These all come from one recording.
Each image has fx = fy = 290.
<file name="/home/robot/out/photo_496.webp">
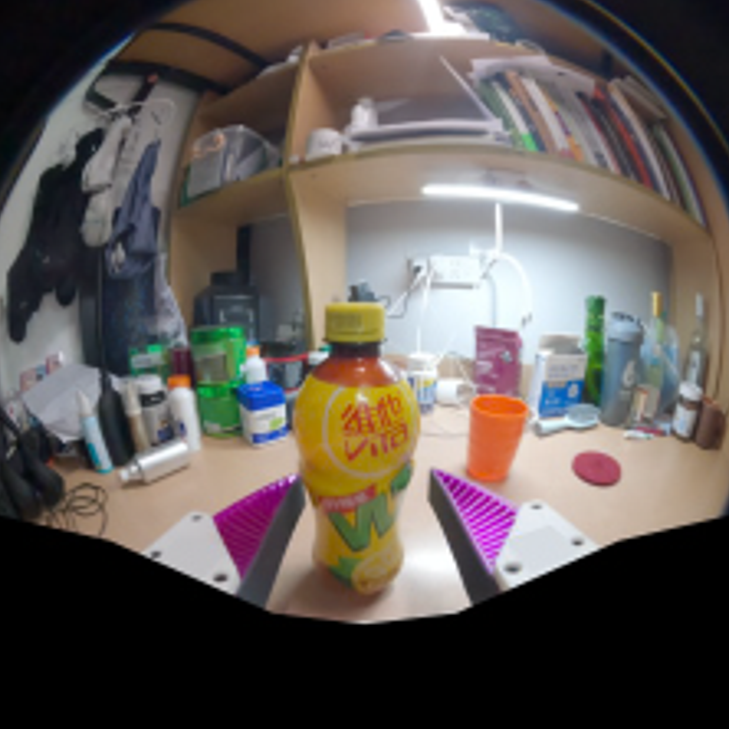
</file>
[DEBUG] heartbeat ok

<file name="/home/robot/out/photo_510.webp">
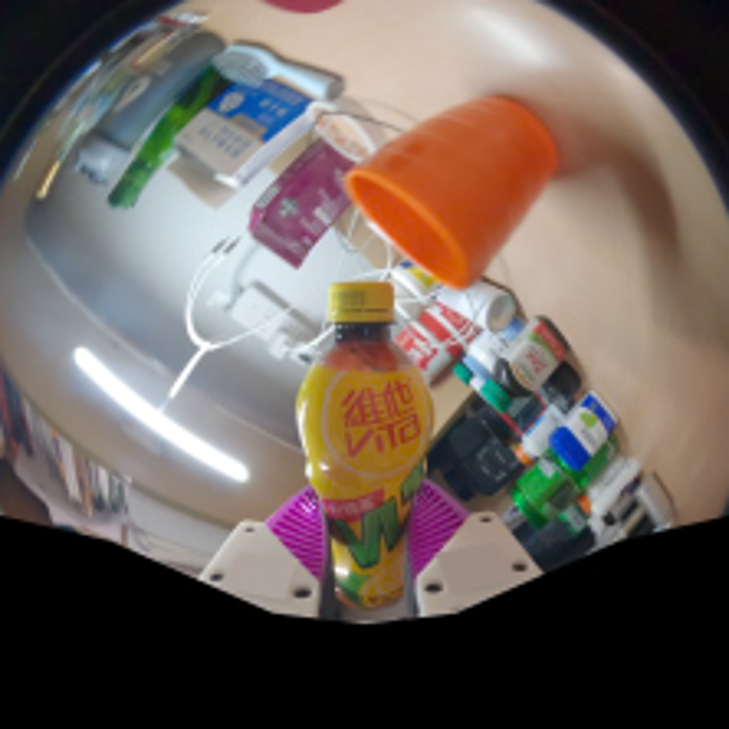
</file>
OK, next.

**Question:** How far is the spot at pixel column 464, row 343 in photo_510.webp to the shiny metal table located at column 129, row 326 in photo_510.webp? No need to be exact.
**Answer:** 678 mm

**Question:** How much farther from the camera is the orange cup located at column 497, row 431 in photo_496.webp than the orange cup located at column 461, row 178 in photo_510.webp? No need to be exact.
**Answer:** 210 mm

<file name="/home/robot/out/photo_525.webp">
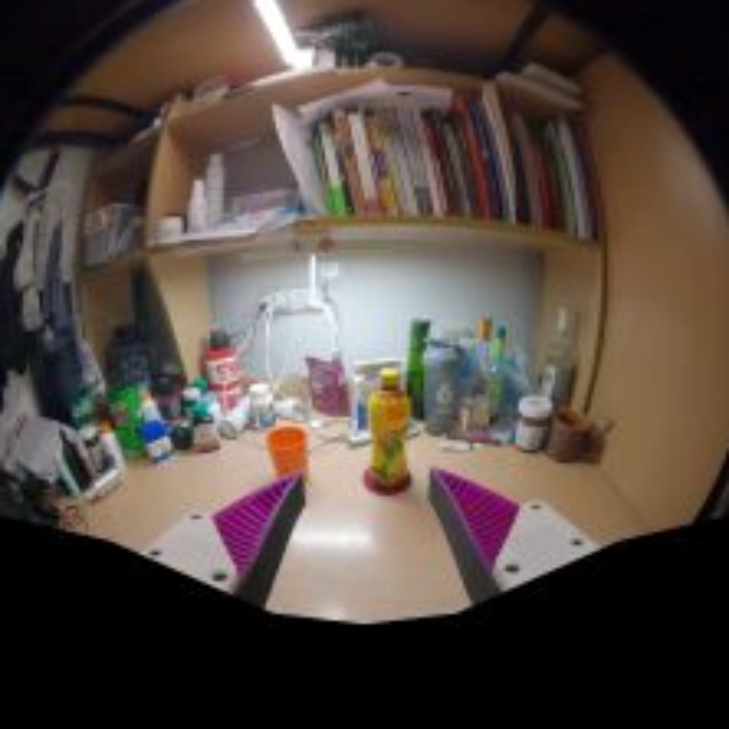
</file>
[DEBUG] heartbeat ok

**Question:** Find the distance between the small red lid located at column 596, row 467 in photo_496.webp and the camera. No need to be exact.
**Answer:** 285 mm

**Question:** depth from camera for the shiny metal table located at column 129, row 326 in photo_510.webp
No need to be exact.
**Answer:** 459 mm

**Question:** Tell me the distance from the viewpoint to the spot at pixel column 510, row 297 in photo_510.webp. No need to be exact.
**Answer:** 294 mm

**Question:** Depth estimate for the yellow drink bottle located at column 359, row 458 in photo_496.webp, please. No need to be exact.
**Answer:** 118 mm

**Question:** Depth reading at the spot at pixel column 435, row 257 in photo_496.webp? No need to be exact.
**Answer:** 704 mm

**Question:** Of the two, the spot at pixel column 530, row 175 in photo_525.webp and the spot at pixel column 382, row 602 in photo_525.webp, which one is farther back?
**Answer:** the spot at pixel column 530, row 175 in photo_525.webp

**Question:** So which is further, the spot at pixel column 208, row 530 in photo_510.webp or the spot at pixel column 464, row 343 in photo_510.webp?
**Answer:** the spot at pixel column 464, row 343 in photo_510.webp

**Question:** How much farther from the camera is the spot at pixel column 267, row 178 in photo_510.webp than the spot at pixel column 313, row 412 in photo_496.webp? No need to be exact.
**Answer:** 304 mm

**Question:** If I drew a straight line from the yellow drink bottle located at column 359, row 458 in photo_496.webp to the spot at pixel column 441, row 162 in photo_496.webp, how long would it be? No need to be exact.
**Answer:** 467 mm

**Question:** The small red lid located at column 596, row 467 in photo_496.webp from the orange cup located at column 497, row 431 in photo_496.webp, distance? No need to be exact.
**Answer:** 198 mm

